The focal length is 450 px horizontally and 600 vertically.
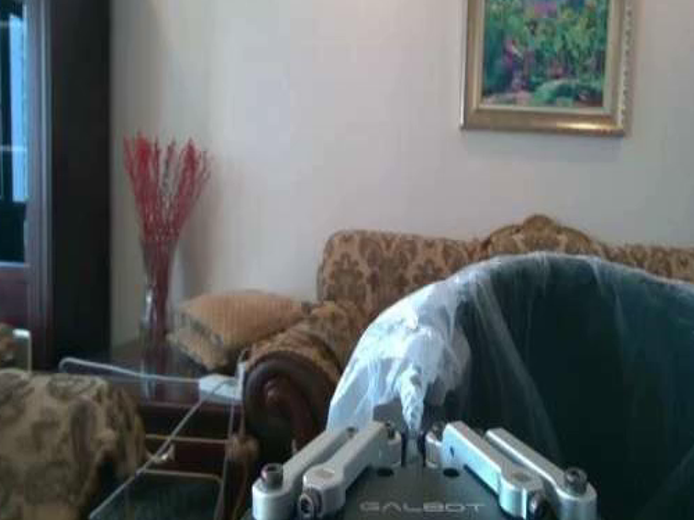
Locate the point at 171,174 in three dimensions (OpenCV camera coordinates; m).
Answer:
(-0.863, -0.321, 2.315)

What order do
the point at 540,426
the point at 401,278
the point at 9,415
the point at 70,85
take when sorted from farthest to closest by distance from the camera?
the point at 70,85 > the point at 401,278 > the point at 9,415 > the point at 540,426

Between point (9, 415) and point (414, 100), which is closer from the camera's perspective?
point (9, 415)

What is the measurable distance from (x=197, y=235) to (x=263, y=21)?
34.73 inches

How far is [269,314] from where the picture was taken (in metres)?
1.92

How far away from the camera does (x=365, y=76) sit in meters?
2.28

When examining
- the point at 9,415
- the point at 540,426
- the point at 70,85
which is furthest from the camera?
the point at 70,85

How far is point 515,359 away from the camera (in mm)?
238

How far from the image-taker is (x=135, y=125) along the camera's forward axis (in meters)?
2.43

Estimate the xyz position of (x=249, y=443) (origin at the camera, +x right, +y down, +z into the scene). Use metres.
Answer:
(-0.305, 0.433, 1.449)

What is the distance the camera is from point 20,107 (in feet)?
6.94

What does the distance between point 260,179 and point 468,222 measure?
42.09 inches

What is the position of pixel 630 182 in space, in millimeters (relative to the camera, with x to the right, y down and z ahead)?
(1413, -292, 2126)

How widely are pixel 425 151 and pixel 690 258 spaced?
1.24 m

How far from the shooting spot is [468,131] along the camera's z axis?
2220 mm

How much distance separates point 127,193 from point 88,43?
0.55m

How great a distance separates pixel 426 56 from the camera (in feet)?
7.34

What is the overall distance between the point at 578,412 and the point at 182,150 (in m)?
2.38

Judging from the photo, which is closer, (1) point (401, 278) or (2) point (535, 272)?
(2) point (535, 272)

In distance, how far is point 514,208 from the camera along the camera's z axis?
219.9 cm

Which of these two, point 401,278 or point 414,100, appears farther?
point 414,100

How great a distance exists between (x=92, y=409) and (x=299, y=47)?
171.2 centimetres

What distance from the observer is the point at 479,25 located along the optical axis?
85.81 inches
